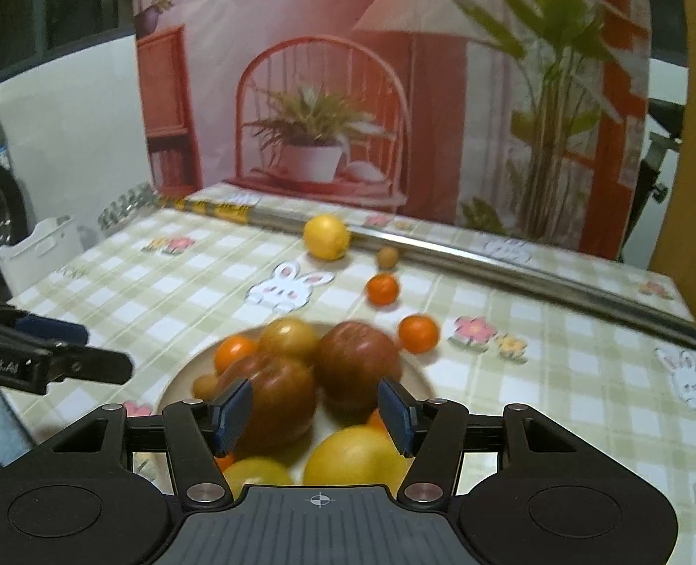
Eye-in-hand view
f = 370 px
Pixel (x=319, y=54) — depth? 666 mm
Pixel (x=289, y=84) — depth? 721 mm
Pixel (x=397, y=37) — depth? 604 mm
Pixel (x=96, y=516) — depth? 38 mm
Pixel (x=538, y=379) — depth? 286 mm
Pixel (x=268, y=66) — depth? 708 mm
